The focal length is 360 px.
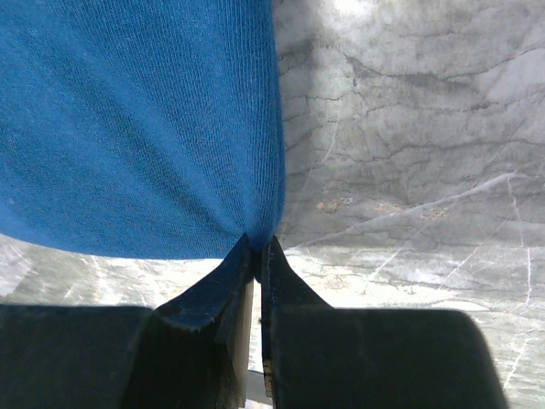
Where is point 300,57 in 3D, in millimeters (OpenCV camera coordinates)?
(7, -35, 85)

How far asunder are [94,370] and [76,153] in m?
0.12

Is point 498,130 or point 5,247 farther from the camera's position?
point 5,247

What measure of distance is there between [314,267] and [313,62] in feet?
0.32

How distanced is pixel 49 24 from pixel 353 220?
10.7cm

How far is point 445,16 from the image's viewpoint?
0.229ft

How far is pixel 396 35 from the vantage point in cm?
7.5

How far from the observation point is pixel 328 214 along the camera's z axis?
128 millimetres

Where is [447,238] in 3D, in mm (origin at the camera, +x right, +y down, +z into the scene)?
(58, 11, 120)

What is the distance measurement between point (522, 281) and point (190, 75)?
0.13 metres

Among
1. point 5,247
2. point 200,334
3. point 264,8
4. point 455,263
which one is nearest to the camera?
point 200,334

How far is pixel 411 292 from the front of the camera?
0.15 meters

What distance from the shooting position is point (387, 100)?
0.09m

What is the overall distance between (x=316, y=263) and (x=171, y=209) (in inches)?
2.56

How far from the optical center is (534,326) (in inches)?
5.74

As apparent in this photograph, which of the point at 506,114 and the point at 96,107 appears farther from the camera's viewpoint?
the point at 96,107

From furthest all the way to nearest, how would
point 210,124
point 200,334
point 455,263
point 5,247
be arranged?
point 5,247 → point 455,263 → point 210,124 → point 200,334

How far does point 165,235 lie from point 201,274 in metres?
0.05

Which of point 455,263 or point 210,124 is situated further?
point 455,263

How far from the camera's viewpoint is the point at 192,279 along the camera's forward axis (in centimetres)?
20.9

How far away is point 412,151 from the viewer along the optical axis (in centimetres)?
9.7

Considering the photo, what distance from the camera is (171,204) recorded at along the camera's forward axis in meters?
0.14

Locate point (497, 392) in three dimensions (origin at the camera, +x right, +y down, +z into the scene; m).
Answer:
(0.019, 0.016, 0.030)
